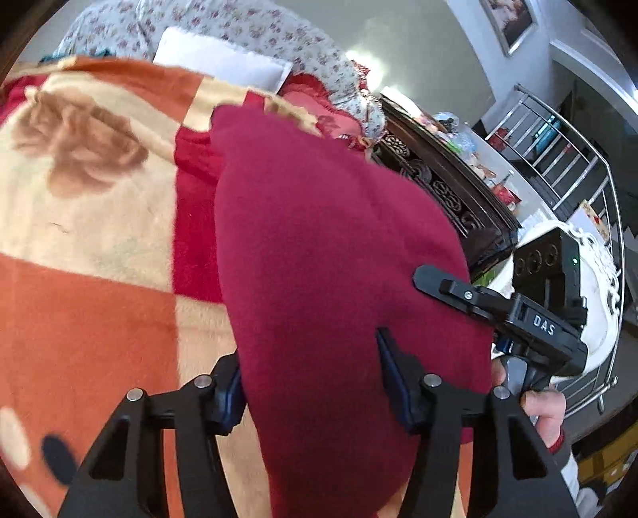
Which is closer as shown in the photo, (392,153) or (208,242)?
(208,242)

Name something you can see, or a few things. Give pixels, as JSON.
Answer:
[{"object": "blanket", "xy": [79, 239]}]

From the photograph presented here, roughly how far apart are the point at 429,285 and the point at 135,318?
0.590 ft

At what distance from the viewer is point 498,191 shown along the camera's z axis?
0.889 metres

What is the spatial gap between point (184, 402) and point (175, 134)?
0.308 meters

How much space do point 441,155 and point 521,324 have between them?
3.572 feet

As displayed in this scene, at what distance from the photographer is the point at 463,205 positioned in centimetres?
88.1

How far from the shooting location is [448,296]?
0.456ft

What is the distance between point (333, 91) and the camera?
73.7 cm

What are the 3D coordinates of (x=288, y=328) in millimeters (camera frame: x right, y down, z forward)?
(-11, 23, 91)

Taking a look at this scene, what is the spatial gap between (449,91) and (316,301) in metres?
1.911

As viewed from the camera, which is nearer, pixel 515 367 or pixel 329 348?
pixel 329 348

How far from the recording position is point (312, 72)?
0.643 meters

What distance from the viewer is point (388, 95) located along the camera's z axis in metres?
1.113

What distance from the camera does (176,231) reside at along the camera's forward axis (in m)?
0.146

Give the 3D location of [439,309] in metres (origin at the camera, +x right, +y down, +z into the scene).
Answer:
(0.075, 0.026, 0.137)

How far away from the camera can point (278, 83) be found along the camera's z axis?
1.876ft

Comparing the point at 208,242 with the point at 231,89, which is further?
the point at 231,89
